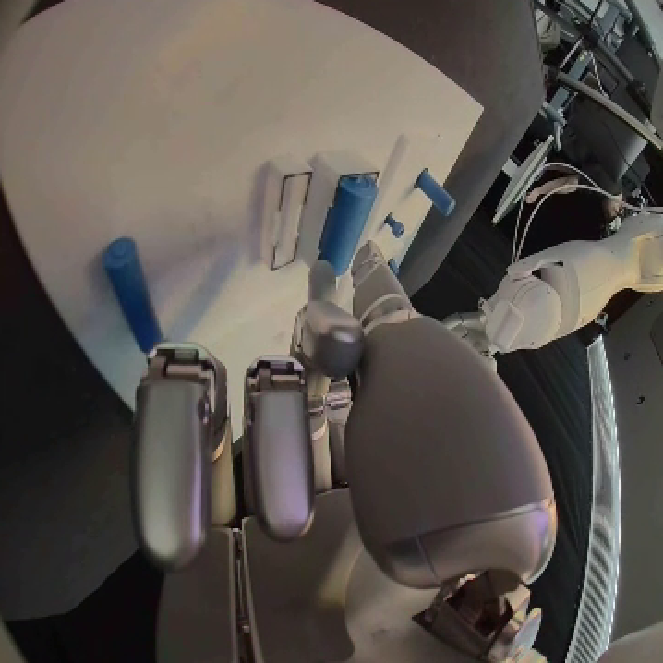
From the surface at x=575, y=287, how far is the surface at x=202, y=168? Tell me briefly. Around 16.8 inches.
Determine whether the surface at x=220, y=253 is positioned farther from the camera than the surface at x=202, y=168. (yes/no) Yes
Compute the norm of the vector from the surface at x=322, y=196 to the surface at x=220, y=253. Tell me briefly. Looks like 2.5 inches.
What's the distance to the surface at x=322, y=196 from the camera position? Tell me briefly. Depth: 5.5 inches.
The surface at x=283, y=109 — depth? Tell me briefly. About 4.0 inches from the camera.
